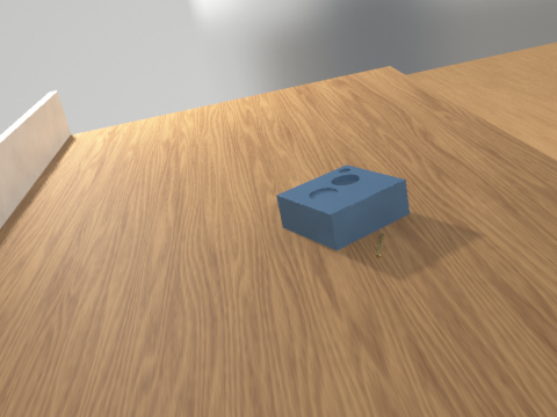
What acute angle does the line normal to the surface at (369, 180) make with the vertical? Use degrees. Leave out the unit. 0
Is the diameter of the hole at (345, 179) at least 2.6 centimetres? yes
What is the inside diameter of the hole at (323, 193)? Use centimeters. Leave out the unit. 3.7
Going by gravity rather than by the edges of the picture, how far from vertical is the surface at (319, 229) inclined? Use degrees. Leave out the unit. 0
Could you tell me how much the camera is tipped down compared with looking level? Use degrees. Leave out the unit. 22
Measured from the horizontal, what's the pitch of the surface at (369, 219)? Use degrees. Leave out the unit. 90
